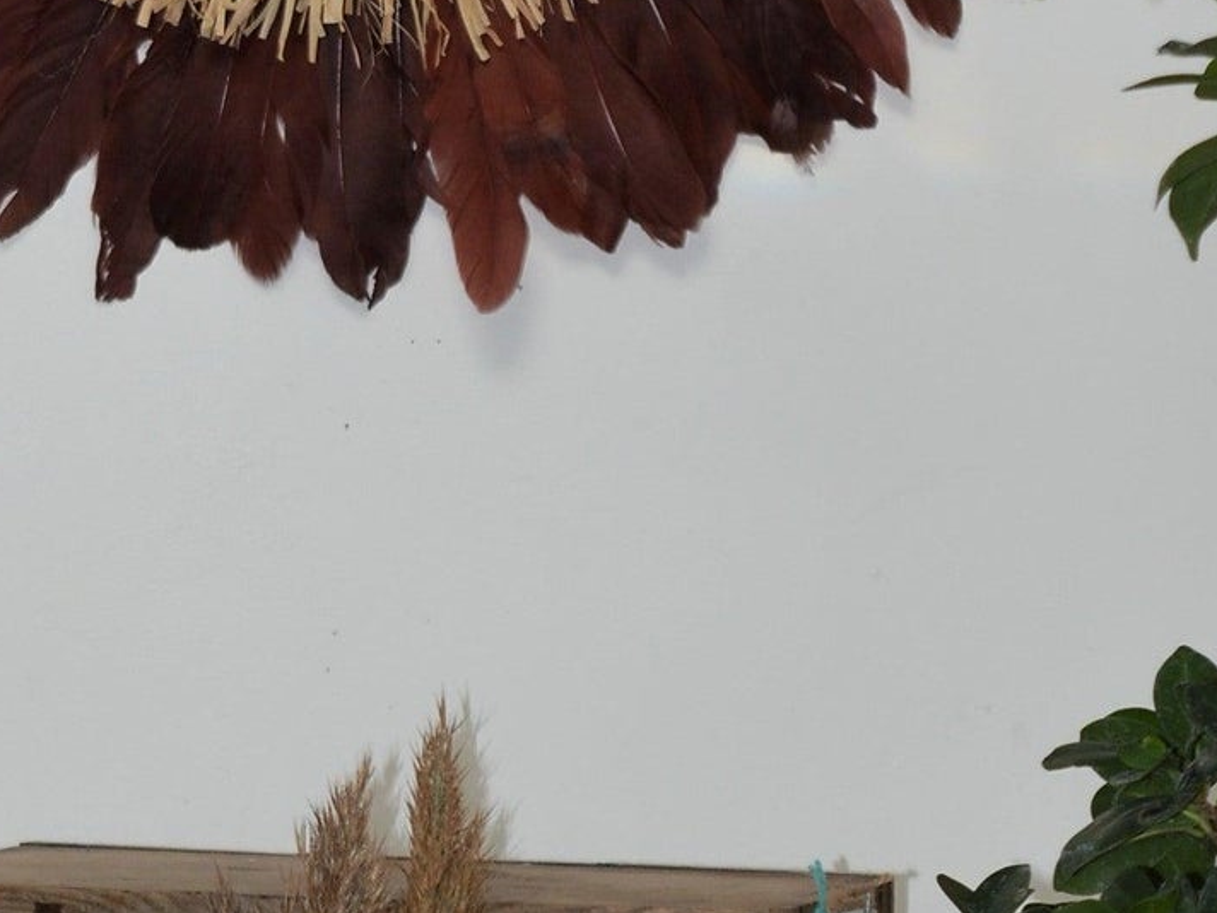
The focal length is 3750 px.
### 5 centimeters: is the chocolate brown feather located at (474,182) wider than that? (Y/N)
N.

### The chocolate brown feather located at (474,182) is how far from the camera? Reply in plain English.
From the lens, the chocolate brown feather located at (474,182) is about 55.5 inches away.

